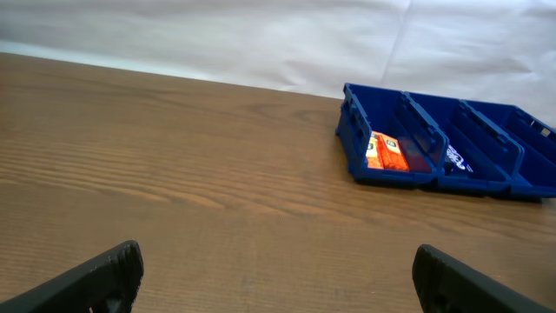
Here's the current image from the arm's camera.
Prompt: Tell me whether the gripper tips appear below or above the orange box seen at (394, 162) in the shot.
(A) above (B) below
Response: B

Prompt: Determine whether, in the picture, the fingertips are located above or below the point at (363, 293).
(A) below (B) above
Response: B

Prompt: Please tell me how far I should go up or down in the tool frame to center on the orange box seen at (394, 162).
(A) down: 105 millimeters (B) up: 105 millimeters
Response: A

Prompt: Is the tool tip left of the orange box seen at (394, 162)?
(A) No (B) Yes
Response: B

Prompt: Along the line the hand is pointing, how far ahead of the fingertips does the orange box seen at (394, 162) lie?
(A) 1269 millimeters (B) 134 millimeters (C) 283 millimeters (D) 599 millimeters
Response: C

